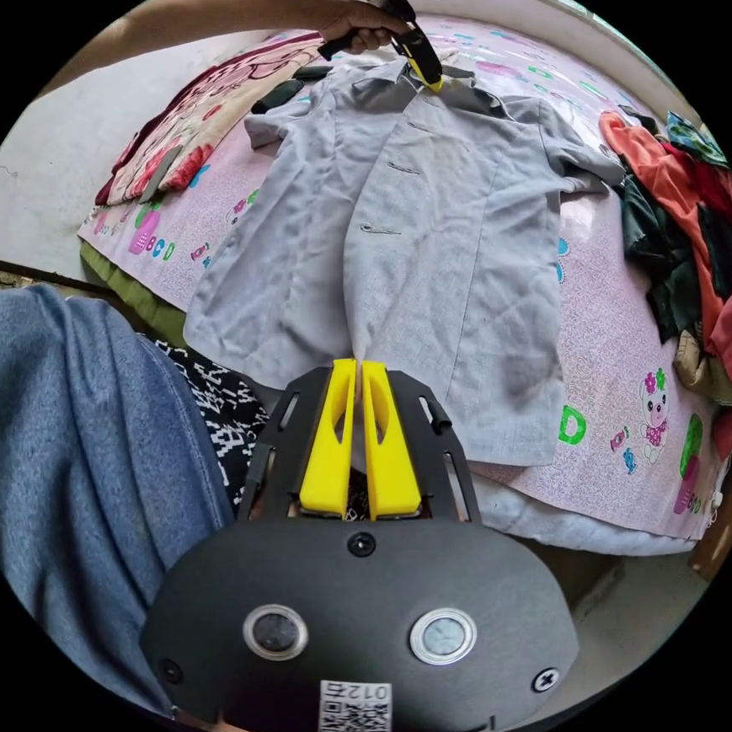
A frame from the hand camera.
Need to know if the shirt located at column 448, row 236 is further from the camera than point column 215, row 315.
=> No.
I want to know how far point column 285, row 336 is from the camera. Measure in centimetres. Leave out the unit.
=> 28.8
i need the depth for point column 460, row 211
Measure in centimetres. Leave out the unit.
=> 26.8
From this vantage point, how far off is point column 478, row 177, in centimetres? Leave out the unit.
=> 26.1
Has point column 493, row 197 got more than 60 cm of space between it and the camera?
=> No.
